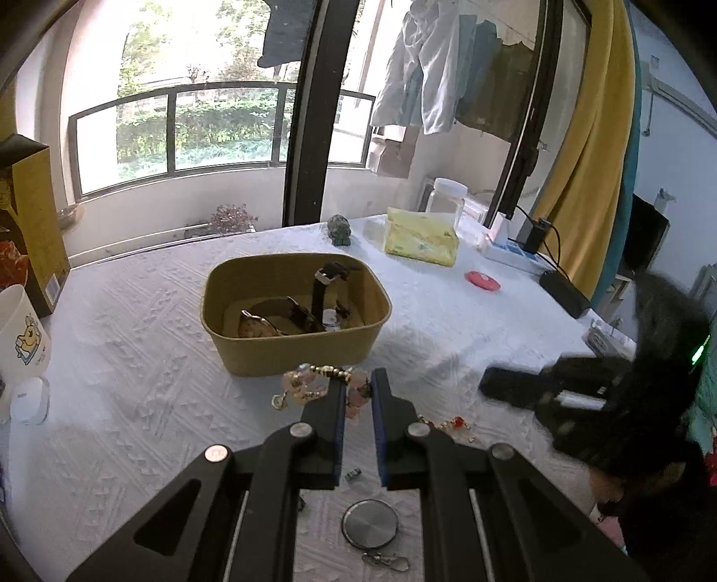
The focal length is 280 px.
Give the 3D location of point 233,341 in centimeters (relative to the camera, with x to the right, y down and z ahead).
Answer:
(-8.8, 2.6, 18.6)

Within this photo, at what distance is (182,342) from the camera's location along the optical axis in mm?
235

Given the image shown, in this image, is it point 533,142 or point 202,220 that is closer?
point 533,142

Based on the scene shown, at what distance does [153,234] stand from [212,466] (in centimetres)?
200.8

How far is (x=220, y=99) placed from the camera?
4.070ft

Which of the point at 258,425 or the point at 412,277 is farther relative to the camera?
the point at 412,277

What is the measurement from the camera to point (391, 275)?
387 millimetres

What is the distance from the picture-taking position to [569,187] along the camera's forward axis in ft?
2.39

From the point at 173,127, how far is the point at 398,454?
2.02 metres

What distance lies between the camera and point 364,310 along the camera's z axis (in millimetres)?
289

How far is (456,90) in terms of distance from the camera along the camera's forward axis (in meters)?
0.95

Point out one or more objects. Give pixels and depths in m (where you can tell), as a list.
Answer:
- white-clothed table (135, 358): 0.204 m
- box (296, 354): 0.216 m
- pink bracelet (314, 385)

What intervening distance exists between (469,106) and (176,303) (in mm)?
1562

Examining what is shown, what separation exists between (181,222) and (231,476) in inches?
77.69

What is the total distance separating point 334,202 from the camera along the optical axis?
6.780 ft

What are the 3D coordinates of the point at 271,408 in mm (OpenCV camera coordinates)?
(-68, 84, 207)

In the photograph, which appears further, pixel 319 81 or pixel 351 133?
pixel 351 133

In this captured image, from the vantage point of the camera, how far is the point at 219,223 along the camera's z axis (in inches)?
58.97
